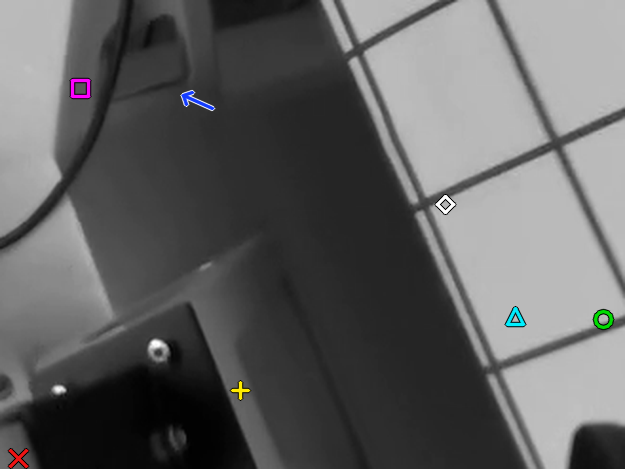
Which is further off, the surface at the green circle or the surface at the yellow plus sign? the surface at the yellow plus sign
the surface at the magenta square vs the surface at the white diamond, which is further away the surface at the magenta square
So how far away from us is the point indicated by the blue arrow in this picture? 51.5 cm
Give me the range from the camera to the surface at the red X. 27.3 cm
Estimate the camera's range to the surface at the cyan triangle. 28.9 cm
